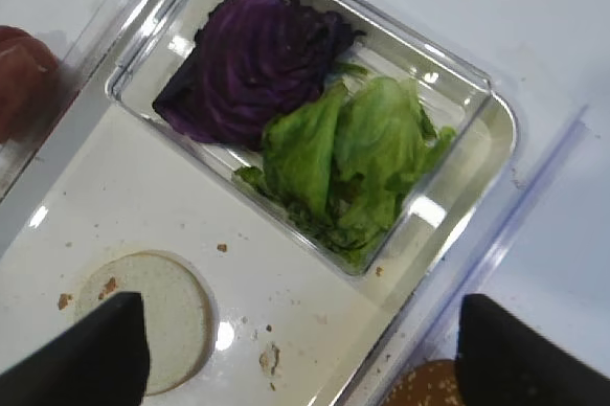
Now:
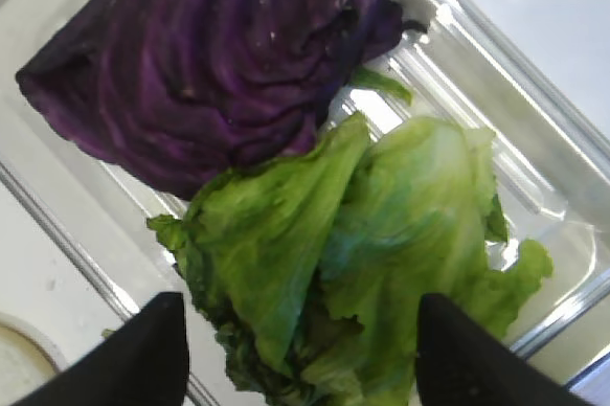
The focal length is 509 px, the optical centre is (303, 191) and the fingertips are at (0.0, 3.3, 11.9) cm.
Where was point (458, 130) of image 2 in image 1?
[394, 80]
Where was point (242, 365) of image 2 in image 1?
[304, 220]
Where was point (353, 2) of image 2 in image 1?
[324, 24]
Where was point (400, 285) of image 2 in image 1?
[378, 161]
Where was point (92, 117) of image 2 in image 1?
[195, 119]
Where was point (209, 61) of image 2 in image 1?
[259, 65]
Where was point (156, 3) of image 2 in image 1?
[229, 43]
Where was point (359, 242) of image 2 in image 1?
[352, 144]
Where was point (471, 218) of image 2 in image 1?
[409, 121]
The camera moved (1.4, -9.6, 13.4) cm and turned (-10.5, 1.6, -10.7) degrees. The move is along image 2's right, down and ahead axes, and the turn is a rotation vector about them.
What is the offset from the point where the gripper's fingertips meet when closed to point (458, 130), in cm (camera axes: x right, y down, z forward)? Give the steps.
Same point in image 1: (394, 80)
Lens distortion: small
Without the rotation = (394, 80) rotated by (10.5, -1.6, 10.7) degrees = (413, -2)
Shift in y = -2 - 130 = -132 px
Pixels from centre = -2 - 191 = -193 px
Depth = (focal length * move down - pixels from centre * move ahead) / shift = (509 * (-9.6) - (-193) * 13.4) / (-132) = (-4886.4 - (-2586.2)) / (-132) = -2300.2 / (-132) = 17.4 cm
Right of the camera = (x - centre x) * depth / focal length = (458 - 303) * 17.4 / 509 = 5.3 cm
Down from the camera = (y - centre y) * depth / focal length = (130 - 191) * 17.4 / 509 = -2.1 cm
Offset = (right, down, depth) - fingertips = (5.3, -2.1, 17.4) - (0.0, 3.3, 11.9) = (5.3, -5.4, 5.5) cm
Is that point where the fingertips would close? no
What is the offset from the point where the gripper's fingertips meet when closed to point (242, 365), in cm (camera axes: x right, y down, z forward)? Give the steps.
Same point in image 1: (304, 220)
Lens distortion: small
Without the rotation = (304, 220) rotated by (10.5, -1.6, 10.7) degrees = (293, 125)
Shift in y = 125 - 365 = -240 px
Pixels from centre = 125 - 191 = -66 px
Depth = (focal length * move down - pixels from centre * move ahead) / shift = (509 * (-9.6) - (-66) * 13.4) / (-240) = (-4886.4 - (-884.4)) / (-240) = -4002 / (-240) = 16.7 cm
Right of the camera = (x - centre x) * depth / focal length = (242 - 303) * 16.7 / 509 = -2.0 cm
Down from the camera = (y - centre y) * depth / focal length = (365 - 191) * 16.7 / 509 = 5.7 cm
Offset = (right, down, depth) - fingertips = (-2.0, 5.7, 16.7) - (0.0, 3.3, 11.9) = (-2.0, 2.4, 4.8) cm
Is that point where the fingertips would close? no
